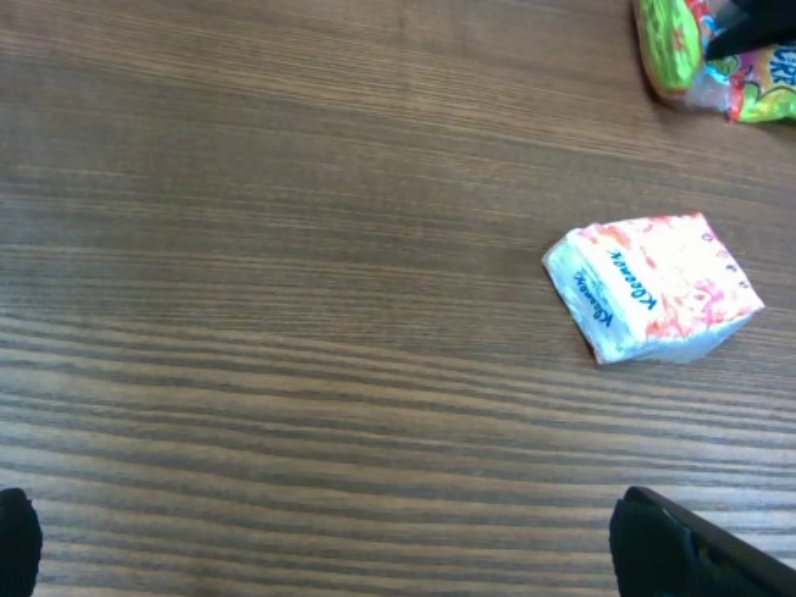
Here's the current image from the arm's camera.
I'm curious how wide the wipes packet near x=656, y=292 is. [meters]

It's about 0.071 m across.

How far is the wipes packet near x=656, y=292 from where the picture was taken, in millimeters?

224 mm, roughly.

